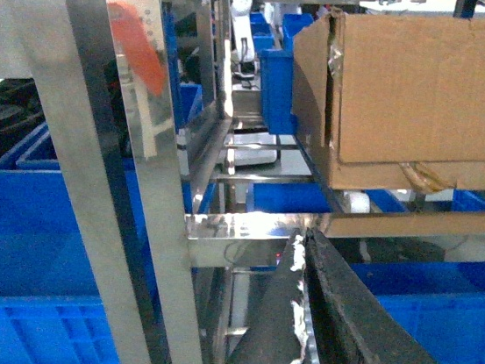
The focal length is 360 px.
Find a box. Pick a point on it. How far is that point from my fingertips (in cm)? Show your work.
Where the fingertips would meet: at (306, 241), depth ≈ 10.0 cm
Box: at (429, 103), depth ≈ 36.9 cm
Forward = object depth − fingertip depth = 36.9 − 10.0 = 26.9 cm
Right of the fingertips ≈ 15.0 cm
Down from the fingertips ≈ -8.3 cm
Distance = √(forward² + right² + down²) = √(26.9² + 15.0² + (-8.3)²) = 31.9 cm
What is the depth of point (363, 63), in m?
0.36
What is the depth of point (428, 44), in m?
0.35
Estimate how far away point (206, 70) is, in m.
0.80
